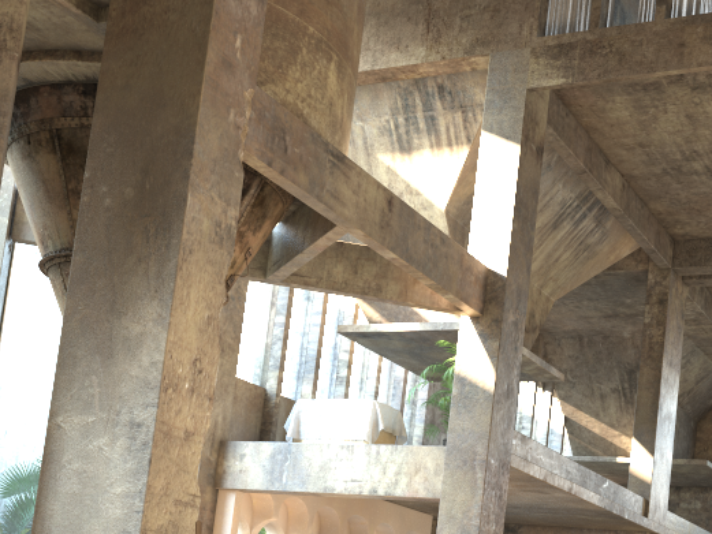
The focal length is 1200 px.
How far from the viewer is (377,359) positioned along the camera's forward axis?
21.7 m

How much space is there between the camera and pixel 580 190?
2028 cm

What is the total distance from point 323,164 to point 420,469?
503 centimetres

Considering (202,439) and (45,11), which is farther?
(45,11)

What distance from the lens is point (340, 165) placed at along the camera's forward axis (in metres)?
13.0

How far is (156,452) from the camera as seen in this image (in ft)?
29.4

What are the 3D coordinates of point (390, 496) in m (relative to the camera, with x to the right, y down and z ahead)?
(0.44, 3.07, 16.06)

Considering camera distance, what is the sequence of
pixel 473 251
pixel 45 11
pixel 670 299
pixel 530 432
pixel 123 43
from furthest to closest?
pixel 530 432 > pixel 670 299 > pixel 473 251 > pixel 45 11 > pixel 123 43

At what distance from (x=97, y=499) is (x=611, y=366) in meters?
20.2

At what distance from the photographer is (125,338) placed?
9.38 meters

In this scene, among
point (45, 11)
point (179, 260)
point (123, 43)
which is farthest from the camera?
point (45, 11)

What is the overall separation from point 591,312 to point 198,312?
1743 centimetres

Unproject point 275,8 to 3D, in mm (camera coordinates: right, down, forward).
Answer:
(-758, -2447, 12562)

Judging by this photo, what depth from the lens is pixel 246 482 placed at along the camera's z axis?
56.9 feet

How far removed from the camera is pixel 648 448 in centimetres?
2150

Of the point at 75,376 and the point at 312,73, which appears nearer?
the point at 75,376

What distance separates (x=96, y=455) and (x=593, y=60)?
9.50 meters

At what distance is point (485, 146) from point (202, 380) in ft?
26.5

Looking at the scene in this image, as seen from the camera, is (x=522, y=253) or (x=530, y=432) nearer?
(x=522, y=253)

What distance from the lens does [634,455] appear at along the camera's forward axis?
70.8 feet

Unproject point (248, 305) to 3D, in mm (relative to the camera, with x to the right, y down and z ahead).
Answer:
(-3339, 1223, 38241)

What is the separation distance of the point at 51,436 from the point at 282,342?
32.1 feet

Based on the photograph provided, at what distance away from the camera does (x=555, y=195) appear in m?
20.0
